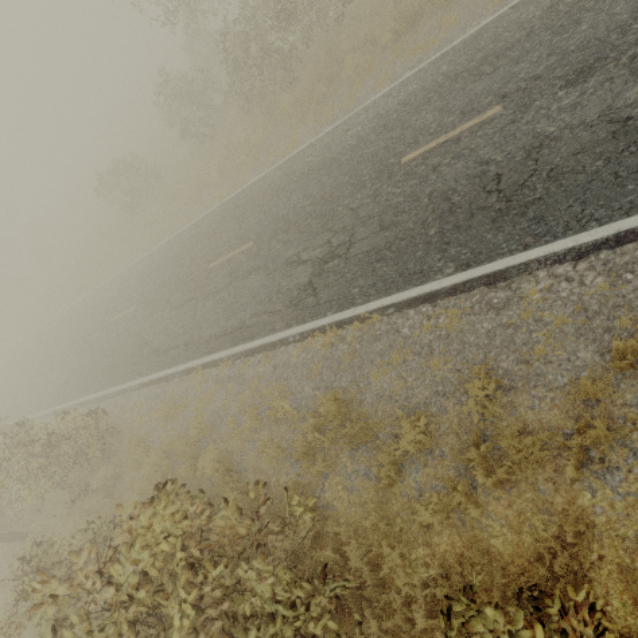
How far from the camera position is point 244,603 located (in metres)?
4.73

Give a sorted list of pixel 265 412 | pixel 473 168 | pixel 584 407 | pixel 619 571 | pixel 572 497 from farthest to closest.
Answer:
pixel 265 412 → pixel 473 168 → pixel 584 407 → pixel 572 497 → pixel 619 571

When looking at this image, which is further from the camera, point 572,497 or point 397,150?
point 397,150

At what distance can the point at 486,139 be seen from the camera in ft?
27.1

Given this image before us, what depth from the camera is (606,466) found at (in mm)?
4534

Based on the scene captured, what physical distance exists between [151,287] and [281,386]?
34.3ft

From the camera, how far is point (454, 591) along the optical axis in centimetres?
498

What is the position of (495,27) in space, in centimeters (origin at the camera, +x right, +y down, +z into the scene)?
(404, -663, 998)

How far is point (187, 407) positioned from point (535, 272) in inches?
357

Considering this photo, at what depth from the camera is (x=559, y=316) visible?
581 cm

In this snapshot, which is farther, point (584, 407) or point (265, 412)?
point (265, 412)

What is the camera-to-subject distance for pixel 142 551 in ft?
16.5

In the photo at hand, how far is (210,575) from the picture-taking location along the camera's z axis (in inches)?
198

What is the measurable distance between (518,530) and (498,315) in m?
3.03

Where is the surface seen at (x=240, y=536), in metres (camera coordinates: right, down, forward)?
(-1.09, 3.02, 5.89)

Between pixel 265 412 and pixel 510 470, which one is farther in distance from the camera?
pixel 265 412

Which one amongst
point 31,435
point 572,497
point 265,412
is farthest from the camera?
point 31,435

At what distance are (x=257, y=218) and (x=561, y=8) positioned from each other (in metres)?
8.89

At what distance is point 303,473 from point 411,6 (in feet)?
45.3

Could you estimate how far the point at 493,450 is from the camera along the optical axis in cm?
569

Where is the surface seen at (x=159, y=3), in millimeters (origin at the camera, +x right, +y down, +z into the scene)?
(-6664, -13183, 18579)
